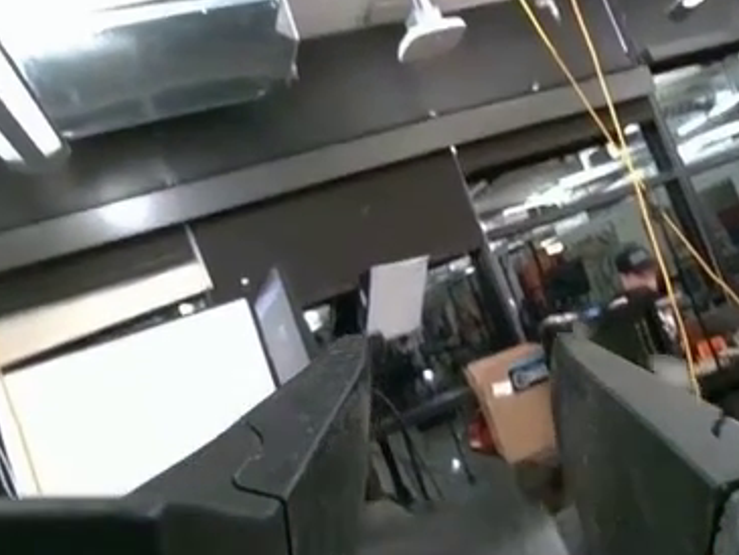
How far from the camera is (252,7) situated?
8.773 ft

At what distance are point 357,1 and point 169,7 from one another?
4.739 feet

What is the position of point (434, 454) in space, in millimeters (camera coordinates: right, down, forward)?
(360, 958, 3587)

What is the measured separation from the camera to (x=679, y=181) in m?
4.390

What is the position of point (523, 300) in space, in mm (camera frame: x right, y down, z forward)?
(910, 133, 3812)

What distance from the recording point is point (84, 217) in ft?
11.291

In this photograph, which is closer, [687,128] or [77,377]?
[77,377]

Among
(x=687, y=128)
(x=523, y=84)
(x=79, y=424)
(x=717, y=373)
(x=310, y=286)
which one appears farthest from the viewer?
(x=687, y=128)

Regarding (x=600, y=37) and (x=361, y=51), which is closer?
(x=361, y=51)

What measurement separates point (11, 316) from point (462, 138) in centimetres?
258.8

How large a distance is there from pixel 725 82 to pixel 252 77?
356.2 centimetres

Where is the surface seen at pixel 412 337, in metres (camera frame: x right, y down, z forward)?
(0.242, 0.323, 3.614)

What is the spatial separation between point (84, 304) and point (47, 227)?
0.432 metres

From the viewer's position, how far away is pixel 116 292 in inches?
136.42

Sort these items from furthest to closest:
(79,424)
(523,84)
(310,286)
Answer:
1. (523,84)
2. (310,286)
3. (79,424)

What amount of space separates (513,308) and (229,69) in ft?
6.493

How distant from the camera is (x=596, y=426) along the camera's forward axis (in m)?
0.086

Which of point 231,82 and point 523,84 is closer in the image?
point 231,82

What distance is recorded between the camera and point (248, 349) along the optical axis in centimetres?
335.0

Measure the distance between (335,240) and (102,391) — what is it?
1.383 meters

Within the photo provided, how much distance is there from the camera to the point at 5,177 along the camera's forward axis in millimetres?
3428

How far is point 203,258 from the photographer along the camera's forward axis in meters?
3.523

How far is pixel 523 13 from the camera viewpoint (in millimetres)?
4064
